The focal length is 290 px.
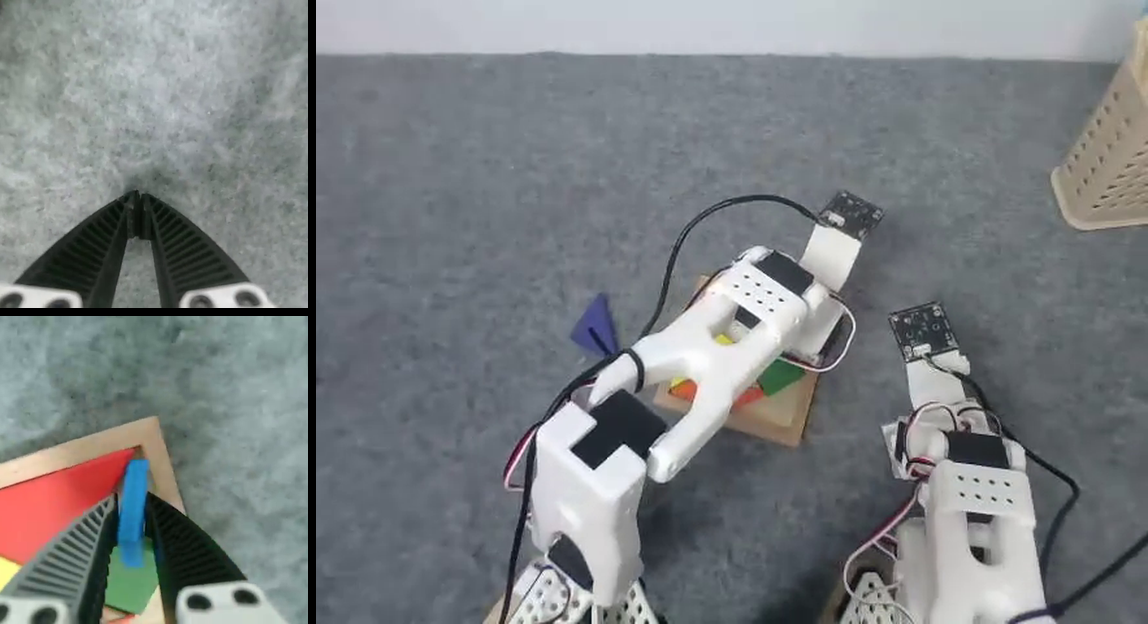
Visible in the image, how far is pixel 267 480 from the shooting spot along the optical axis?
0.128 meters

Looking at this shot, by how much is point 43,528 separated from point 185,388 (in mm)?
86

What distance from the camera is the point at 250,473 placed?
127mm

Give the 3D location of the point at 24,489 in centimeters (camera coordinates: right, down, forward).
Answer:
(-5.5, 0.8, 12.2)

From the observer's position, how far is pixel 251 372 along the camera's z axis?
0.117 meters

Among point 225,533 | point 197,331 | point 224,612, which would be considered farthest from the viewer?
point 225,533

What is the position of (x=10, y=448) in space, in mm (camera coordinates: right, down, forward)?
(-61, -9, 122)

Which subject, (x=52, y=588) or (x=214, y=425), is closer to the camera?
(x=52, y=588)

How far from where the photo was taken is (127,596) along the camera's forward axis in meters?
0.136

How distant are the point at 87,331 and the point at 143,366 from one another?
25 millimetres

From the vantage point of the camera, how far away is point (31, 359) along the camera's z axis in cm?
11.4

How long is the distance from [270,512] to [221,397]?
0.056 m

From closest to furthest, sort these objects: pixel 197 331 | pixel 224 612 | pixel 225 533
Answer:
pixel 224 612, pixel 197 331, pixel 225 533

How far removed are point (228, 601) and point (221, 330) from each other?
0.314 feet

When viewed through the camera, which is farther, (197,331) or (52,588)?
(197,331)

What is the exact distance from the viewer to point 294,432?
0.403 feet

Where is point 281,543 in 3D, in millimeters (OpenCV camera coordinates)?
(59, 34, 136)

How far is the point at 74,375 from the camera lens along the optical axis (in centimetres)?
11.5

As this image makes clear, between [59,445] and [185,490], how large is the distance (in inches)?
2.24

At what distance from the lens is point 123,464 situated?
12.0 cm

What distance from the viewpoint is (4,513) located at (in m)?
0.125

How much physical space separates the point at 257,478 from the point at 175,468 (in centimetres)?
3.6

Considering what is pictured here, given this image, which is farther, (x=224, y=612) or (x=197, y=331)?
(x=197, y=331)
